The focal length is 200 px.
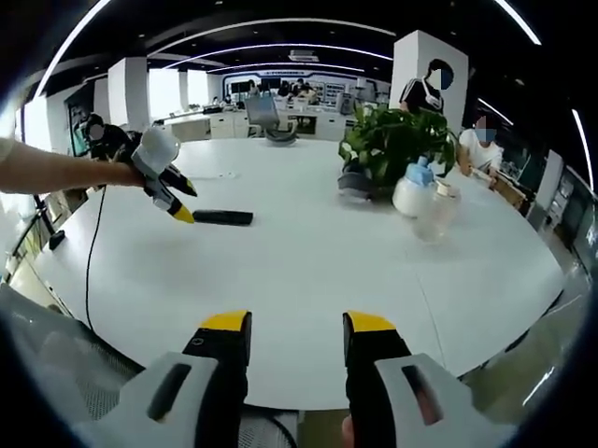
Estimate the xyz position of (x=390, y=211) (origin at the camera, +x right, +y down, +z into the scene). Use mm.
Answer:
(252, -35, 497)

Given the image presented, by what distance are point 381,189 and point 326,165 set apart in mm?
243

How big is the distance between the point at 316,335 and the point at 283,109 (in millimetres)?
3171

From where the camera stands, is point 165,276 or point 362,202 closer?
point 165,276

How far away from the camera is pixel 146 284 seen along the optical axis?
272mm

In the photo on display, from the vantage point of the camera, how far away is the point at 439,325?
0.765 feet

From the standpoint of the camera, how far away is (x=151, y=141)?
223mm

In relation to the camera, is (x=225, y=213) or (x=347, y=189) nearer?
(x=225, y=213)

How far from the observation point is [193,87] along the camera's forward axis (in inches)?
175.35

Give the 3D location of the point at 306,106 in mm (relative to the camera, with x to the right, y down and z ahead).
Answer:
(157, -2001, 2931)

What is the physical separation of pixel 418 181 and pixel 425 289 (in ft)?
0.841

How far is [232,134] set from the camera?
256.2 cm

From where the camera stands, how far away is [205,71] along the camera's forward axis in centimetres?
446.3

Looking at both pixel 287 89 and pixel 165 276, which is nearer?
pixel 165 276

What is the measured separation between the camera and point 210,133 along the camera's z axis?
8.990 feet

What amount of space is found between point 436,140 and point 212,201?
0.670 metres

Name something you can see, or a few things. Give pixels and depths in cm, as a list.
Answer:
- bottle (410, 192): 43.0 cm

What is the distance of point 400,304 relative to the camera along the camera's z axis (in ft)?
0.900
